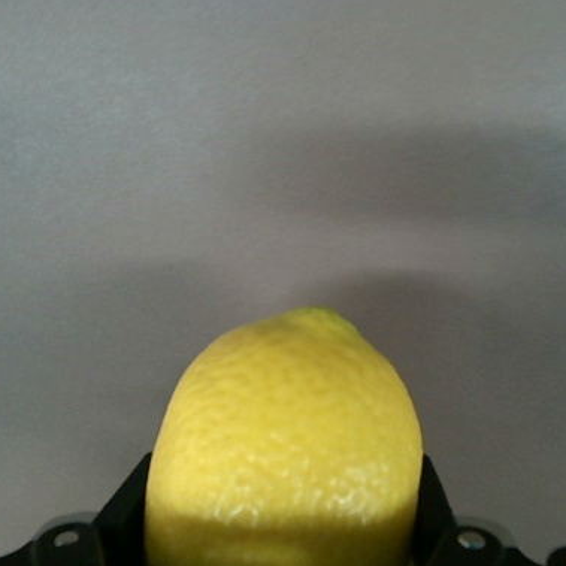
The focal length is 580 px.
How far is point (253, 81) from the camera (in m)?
0.20
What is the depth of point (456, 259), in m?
0.21
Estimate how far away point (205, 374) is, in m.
0.12
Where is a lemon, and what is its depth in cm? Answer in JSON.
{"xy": [285, 466], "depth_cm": 10.7}
